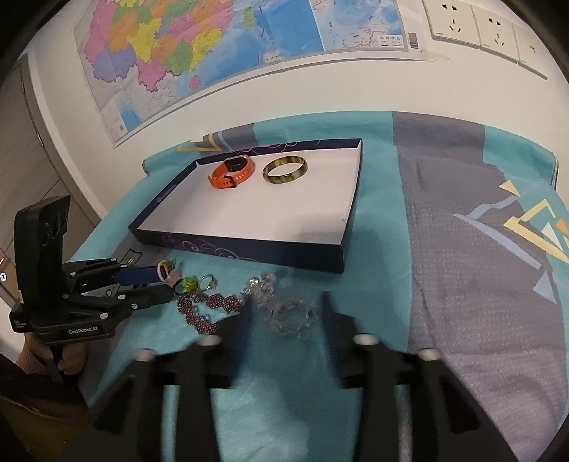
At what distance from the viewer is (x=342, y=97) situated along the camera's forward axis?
290 millimetres

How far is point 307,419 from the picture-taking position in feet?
0.32

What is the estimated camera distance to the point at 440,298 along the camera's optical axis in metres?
0.12

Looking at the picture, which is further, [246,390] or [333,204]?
[333,204]

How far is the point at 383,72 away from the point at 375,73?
15 mm

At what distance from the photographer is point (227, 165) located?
1.066 feet

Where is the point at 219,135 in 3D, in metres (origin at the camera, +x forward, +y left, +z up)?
(0.408, 0.140, 0.234)

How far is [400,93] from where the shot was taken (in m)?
0.24

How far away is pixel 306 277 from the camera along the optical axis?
0.17 meters

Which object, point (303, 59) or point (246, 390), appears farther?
point (303, 59)

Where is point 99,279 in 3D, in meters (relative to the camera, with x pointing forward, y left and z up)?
(0.158, 0.188, -0.034)

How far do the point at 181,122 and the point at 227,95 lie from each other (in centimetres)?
16.0

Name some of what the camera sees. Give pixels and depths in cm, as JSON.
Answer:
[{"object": "blanket", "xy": [462, 284], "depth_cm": 11.9}, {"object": "tray", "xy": [249, 245], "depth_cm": 17.1}]

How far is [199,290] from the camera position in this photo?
18.5 centimetres

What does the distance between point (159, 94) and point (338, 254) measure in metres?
0.56

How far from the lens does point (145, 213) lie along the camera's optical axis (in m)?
0.28

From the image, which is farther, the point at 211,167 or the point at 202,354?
the point at 211,167

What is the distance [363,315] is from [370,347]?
64mm
